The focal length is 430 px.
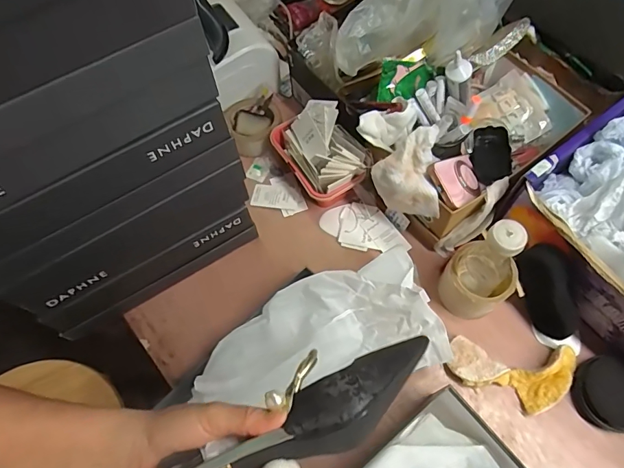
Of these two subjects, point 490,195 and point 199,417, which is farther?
point 490,195

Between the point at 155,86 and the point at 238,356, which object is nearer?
the point at 155,86

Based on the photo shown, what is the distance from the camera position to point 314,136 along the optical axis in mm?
679

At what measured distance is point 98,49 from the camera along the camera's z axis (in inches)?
13.22

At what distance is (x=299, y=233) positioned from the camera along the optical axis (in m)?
0.697

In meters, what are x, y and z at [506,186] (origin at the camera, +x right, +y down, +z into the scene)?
(0.271, -0.066, 0.587)

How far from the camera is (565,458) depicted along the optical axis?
0.532m

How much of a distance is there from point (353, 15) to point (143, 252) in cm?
46.3

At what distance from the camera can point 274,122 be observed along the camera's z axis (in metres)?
0.751

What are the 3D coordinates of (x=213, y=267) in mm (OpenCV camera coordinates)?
(-152, 53, 675)

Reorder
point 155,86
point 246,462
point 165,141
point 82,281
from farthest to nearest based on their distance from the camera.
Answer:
point 82,281, point 165,141, point 155,86, point 246,462

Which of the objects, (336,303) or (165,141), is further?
(336,303)

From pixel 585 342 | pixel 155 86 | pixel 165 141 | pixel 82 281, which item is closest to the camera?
pixel 155 86

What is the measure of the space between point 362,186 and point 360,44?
21.5 cm

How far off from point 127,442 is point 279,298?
28.8cm

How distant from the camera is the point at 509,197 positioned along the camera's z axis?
0.578 metres

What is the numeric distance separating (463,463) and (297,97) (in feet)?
2.124

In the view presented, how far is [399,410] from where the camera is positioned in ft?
1.845

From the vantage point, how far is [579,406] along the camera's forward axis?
1.822 ft

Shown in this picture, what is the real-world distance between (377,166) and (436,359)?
26.9 cm

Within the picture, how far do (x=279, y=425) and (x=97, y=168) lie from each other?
0.961 ft

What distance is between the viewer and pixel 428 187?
23.04 inches

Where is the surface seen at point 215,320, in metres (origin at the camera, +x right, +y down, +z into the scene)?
(-0.141, 0.128, 0.642)
